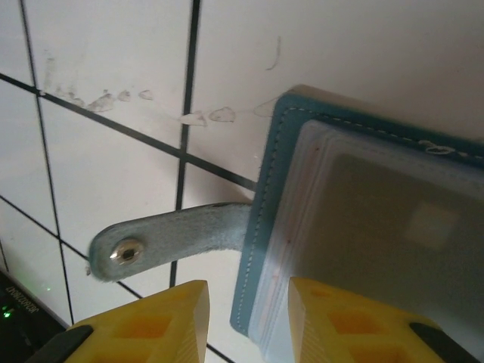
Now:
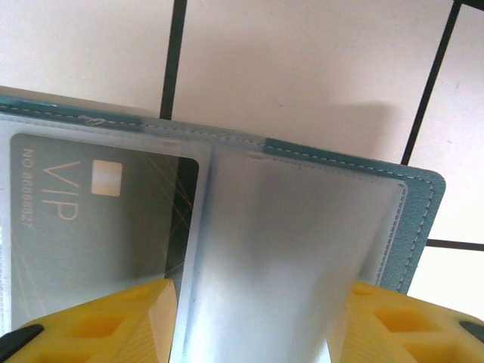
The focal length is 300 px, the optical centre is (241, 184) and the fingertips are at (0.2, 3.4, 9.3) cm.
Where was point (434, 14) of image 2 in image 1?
out of view
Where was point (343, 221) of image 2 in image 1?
out of view
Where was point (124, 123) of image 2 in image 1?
[481, 158]
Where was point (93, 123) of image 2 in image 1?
[436, 152]
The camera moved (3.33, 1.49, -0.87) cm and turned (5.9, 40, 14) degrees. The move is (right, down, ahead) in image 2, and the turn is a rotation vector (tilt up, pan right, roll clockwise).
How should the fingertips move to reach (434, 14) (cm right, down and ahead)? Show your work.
Same point in image 1: out of view, so can't triangulate
Estimated depth ~ 11.1 cm
Right of the camera = (x - centre x) * depth / focal length = (434 - 241) * 11.1 / 300 = 7.1 cm
Down from the camera = (y - centre y) * depth / focal length = (14 - 184) * 11.1 / 300 = -6.3 cm
From the fingertips = (right, down, depth) - fingertips = (7.1, -6.3, 11.1) - (0.2, 3.4, 9.3) = (6.9, -9.7, 1.8) cm
Between the fingers? no
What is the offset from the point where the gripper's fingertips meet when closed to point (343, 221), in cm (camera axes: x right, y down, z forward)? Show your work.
Same point in image 1: out of view, so can't triangulate
Estimated depth ~ 9.4 cm
Right of the camera = (x - centre x) * depth / focal length = (343 - 241) * 9.4 / 300 = 3.2 cm
Down from the camera = (y - centre y) * depth / focal length = (221 - 184) * 9.4 / 300 = 1.2 cm
From the fingertips = (right, down, depth) - fingertips = (3.2, 1.2, 9.4) - (0.2, 3.4, 9.3) = (3.0, -2.2, 0.1) cm
Between the fingers? no
